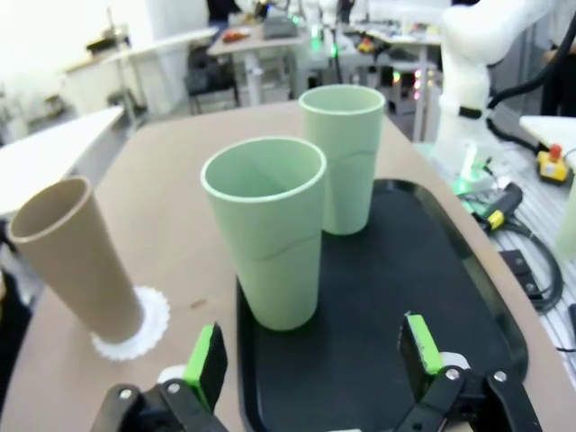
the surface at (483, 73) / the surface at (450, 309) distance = 55 centimeters.
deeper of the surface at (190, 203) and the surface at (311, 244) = The surface at (190, 203).
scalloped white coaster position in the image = (155, 321)
